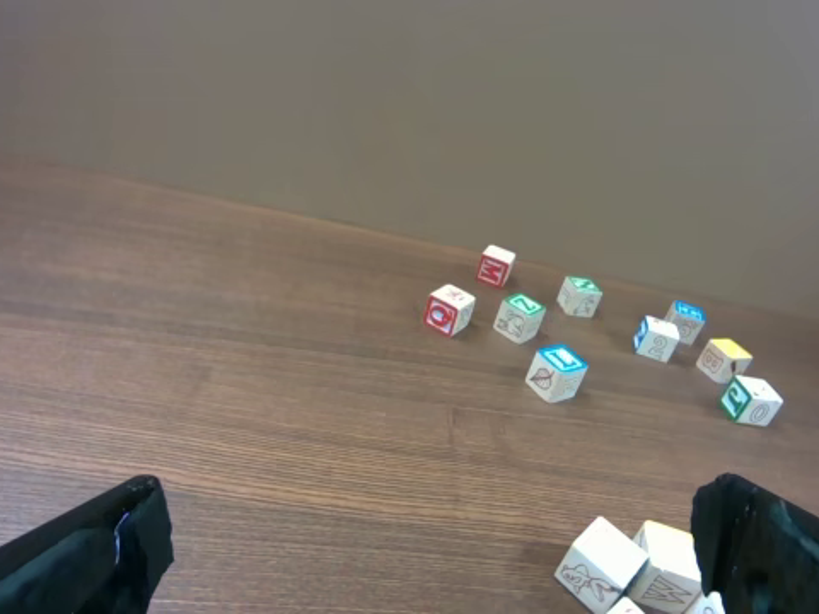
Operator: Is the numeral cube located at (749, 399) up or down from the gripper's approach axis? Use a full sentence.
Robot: In the gripper's own frame, the vertical direction toward the numeral cube located at (749, 399) is down.
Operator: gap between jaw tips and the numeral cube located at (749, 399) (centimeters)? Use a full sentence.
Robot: The distance from the fingertips to the numeral cube located at (749, 399) is 43.8 cm.
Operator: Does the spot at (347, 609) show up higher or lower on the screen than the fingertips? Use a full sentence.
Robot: The spot at (347, 609) is lower in the image.
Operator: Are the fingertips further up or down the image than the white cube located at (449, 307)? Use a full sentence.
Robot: The fingertips are further down in the image.
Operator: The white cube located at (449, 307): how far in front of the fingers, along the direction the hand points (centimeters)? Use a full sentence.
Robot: The white cube located at (449, 307) lies ahead of the gripper tips, along the gripper axis, by 34.1 cm.
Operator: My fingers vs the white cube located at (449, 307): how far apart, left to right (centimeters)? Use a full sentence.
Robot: The lateral move that lines the hand up with the white cube located at (449, 307) is 0.5 cm to the right.
